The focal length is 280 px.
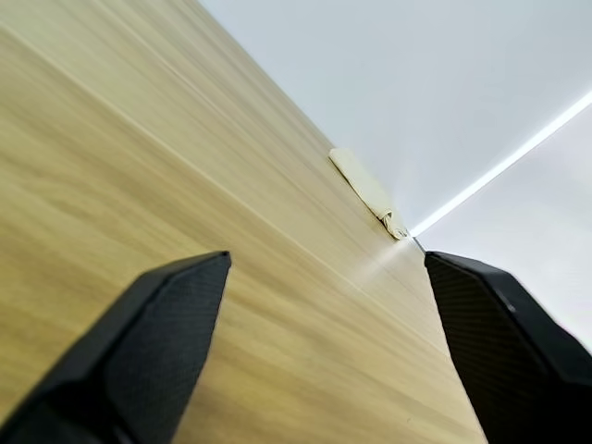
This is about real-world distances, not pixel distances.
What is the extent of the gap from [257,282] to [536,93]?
868 millimetres

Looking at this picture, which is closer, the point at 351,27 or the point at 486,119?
the point at 351,27

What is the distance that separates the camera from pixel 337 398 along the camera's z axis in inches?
5.64

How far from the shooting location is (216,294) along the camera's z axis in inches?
3.53

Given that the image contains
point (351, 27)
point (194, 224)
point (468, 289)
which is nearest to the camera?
point (468, 289)

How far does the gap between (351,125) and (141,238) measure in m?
0.602

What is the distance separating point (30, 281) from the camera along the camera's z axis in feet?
0.263

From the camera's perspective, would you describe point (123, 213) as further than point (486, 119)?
No

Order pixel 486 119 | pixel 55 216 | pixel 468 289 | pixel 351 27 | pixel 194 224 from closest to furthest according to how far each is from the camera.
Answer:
1. pixel 468 289
2. pixel 55 216
3. pixel 194 224
4. pixel 351 27
5. pixel 486 119

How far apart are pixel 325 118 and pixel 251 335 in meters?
0.581

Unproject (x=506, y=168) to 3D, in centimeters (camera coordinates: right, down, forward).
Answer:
(57.5, -19.3, 79.3)

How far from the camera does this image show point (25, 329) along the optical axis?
7.3cm

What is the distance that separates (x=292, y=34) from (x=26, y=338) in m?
0.596

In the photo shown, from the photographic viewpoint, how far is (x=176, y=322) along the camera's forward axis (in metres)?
0.067

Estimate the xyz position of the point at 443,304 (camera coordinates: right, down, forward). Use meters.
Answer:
(0.043, 0.021, 0.086)

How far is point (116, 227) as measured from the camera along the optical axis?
11.1 cm

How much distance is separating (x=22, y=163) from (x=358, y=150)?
0.652 metres

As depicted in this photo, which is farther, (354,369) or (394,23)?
(394,23)

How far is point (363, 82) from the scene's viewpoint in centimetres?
58.2

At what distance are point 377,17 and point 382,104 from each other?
0.519 feet

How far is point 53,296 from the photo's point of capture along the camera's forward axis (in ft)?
0.271

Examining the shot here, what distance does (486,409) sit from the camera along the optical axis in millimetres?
66

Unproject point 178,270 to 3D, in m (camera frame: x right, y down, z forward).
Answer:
(-0.030, 0.008, 0.068)
